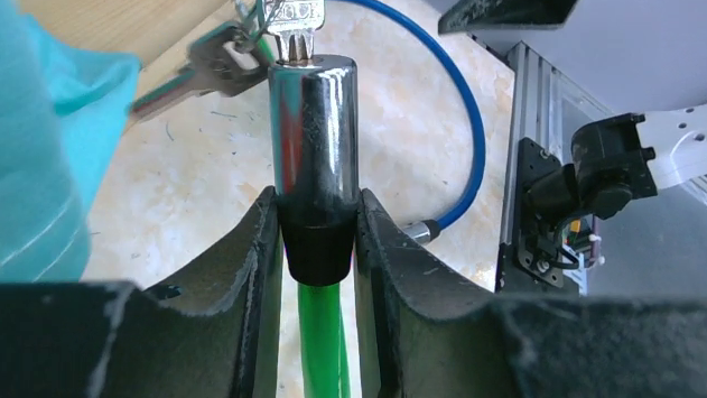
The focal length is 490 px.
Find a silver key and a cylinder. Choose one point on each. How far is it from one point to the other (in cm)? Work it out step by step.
Silver key: at (292, 15), depth ≈ 11.6 cm
Cylinder: at (313, 86), depth ≈ 11.2 cm
Offset in the image plane ≈ 1.8 cm
Depth offset = 11.6 - 11.2 = 0.4 cm
Distance = √(offset in the image plane² + depth offset²) = √(1.8² + 0.4²) = 1.8 cm
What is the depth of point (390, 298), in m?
0.078
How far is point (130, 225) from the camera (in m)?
0.355
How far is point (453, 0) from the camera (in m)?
0.757
